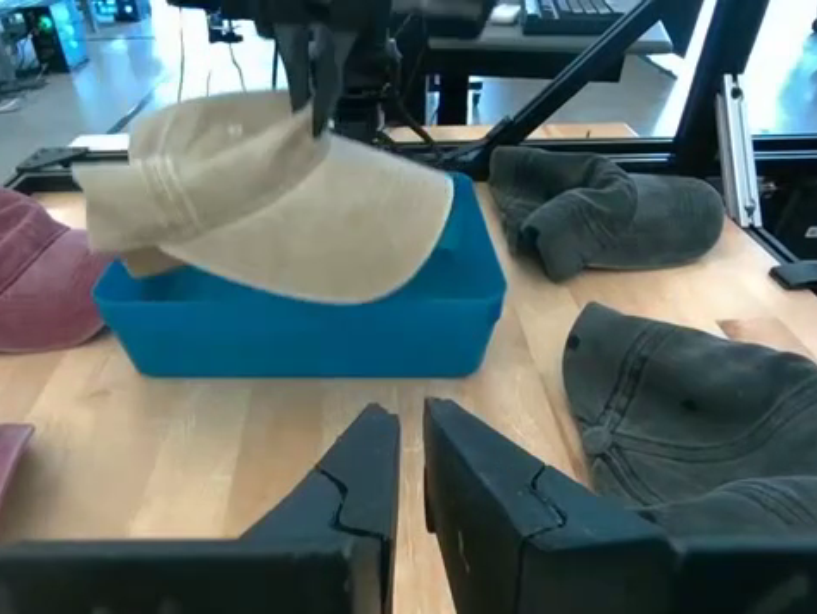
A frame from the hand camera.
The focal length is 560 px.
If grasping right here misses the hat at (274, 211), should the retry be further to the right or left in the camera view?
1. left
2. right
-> 1
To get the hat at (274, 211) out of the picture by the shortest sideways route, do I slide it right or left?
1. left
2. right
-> 1
